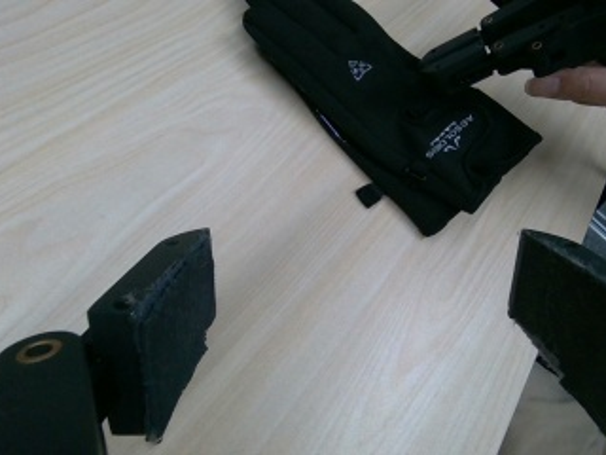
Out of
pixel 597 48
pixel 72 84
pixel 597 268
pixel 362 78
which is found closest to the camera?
pixel 597 268

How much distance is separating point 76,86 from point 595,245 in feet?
4.469

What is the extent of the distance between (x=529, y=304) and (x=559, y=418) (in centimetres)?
33.3

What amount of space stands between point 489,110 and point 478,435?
8.73 inches

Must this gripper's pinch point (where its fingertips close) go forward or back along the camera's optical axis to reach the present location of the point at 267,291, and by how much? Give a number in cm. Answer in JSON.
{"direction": "forward", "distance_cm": 10.7}

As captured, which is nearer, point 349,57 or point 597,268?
point 597,268

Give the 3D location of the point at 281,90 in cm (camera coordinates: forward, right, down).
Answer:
(27.6, -1.4, -9.2)

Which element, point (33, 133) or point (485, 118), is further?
point (485, 118)

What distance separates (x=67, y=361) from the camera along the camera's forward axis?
0.205 ft

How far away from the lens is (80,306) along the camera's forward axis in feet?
0.640

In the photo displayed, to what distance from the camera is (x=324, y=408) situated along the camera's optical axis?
0.204 meters

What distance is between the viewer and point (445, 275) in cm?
25.2

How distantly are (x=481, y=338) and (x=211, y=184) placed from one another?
0.184m

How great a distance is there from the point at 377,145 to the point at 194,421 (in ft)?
0.619

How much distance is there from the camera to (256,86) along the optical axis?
10.73 inches

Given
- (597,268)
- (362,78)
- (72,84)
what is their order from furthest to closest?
(362,78) → (72,84) → (597,268)

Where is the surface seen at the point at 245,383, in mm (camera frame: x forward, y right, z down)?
(199, -27, 75)

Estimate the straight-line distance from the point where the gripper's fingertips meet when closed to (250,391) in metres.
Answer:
0.119

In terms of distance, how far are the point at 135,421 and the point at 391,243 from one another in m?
0.200

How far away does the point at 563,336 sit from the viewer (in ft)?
0.255

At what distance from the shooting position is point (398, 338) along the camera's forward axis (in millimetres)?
228

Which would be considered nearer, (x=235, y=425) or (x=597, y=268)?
(x=597, y=268)

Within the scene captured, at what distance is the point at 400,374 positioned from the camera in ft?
0.722

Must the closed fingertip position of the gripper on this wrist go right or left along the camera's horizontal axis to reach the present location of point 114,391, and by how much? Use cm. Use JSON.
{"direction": "left", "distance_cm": 4.7}

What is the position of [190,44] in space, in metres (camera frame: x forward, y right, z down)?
(0.271, -0.073, -0.119)

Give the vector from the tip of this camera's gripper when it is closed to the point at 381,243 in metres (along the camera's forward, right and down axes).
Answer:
(0.137, 0.032, 0.002)

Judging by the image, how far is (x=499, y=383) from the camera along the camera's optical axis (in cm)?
23.3
